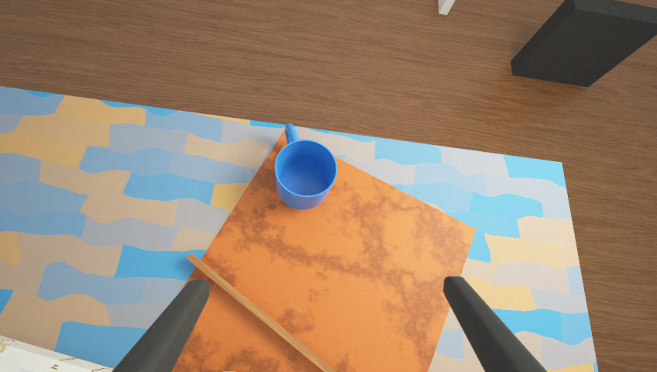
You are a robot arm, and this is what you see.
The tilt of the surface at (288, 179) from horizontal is 0 degrees.
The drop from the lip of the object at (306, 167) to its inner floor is 0.06 m.
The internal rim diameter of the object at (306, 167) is 0.07 m.
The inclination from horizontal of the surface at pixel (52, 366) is 0 degrees.
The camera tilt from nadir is 22 degrees.
